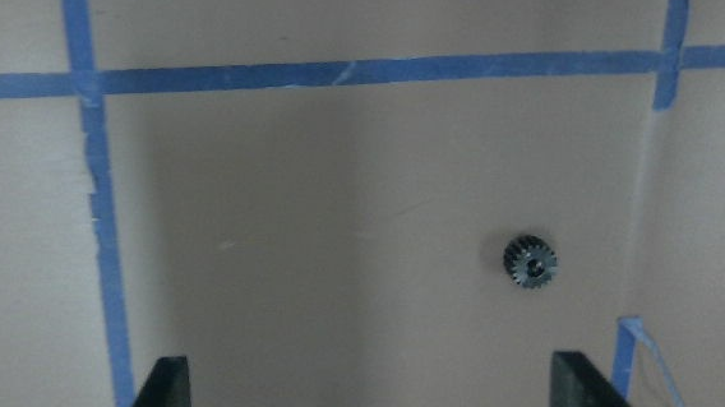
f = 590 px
> How far must I push the gripper forward so the fingertips line up with the small dark bearing gear at pixel <530, 263>? (Unit: centimetres)
10.9 centimeters
> Does reaching the small dark bearing gear at pixel <530, 263> mean moving the hand left or right?
right
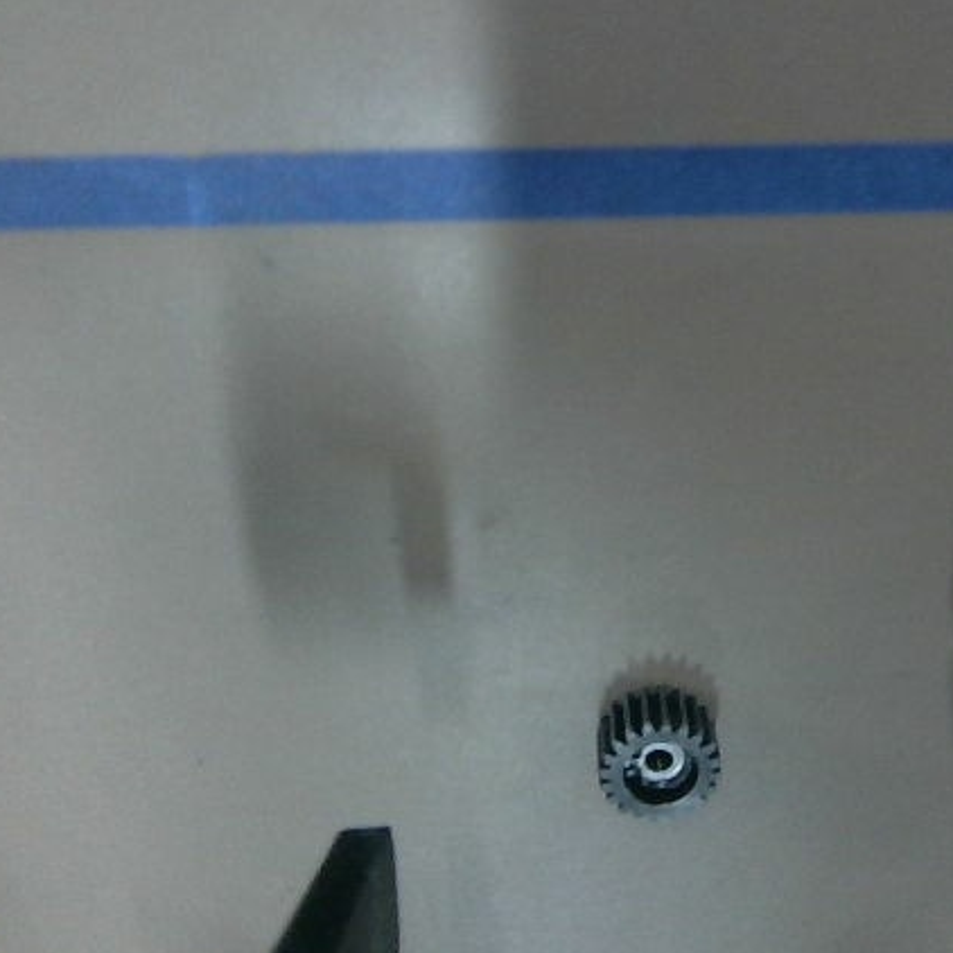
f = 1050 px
> How far must I push the gripper forward so the fingertips line up with the bearing gear at pixel <658, 757>? (Unit: centimetres)
2.8 centimeters
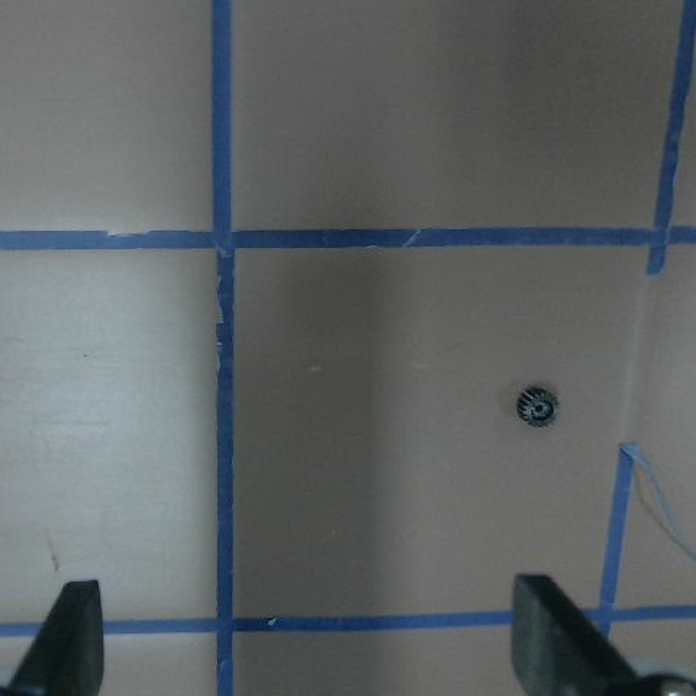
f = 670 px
> How far must I push the gripper forward so the fingertips line up with the small dark bearing gear at pixel <538, 405>? (Unit: centimetres)
23.3 centimeters
